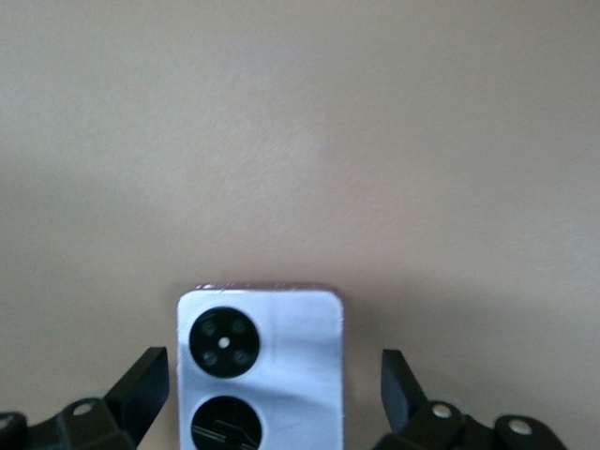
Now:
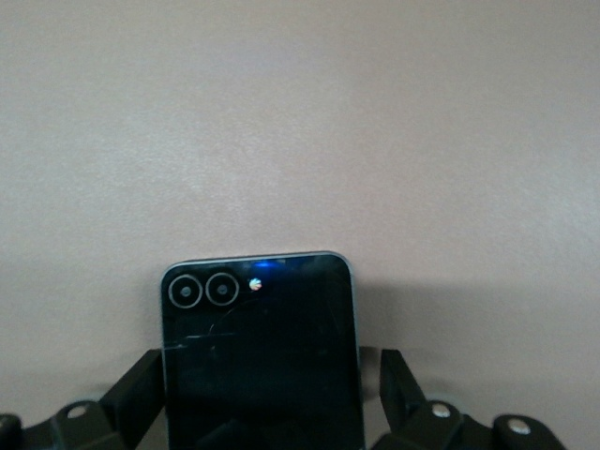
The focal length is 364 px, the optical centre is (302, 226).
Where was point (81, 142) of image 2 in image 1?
[93, 159]
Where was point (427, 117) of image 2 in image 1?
[387, 193]
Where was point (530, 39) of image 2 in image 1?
[503, 139]
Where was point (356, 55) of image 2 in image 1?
[336, 126]
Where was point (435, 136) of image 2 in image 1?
[391, 212]
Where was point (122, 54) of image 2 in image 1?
[139, 91]
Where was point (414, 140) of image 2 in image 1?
[371, 211]
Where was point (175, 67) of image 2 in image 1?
[180, 109]
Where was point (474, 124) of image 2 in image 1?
[431, 208]
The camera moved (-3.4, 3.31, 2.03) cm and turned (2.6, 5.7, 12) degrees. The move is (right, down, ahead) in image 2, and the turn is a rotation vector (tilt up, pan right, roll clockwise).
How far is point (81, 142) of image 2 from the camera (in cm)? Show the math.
Match in image 1: (93, 159)
Lens distortion: small
Corrected for the turn = (93, 159) rotated by (-2.6, -5.7, -12) degrees = (35, 223)
Shift in y = 223 − 142 = 81 px
Pixels from centre = 223 − 226 = -3 px
Depth = (focal length × move down − pixels from centre × move ahead) / shift = (364 × 3.31 − (-3) × 2.03) / 81 = (1204.84 − (-6.09)) / 81 = 1210.93 / 81 = 14.9 cm
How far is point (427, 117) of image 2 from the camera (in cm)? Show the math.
Match in image 1: (387, 193)
Lens distortion: small
Corrected for the turn = (387, 193) rotated by (-2.6, -5.7, -12) degrees = (343, 197)
Shift in x = 343 − 427 = -84 px
Pixels from centre = 343 − 302 = 41 px
Depth = (focal length × move right − pixels from centre × move ahead) / shift = (364 × (-3.4) − 41 × 2.03) / (-84) = (-1237.6 − 83.23) / (-84) = -1320.83 / (-84) = 15.7 cm
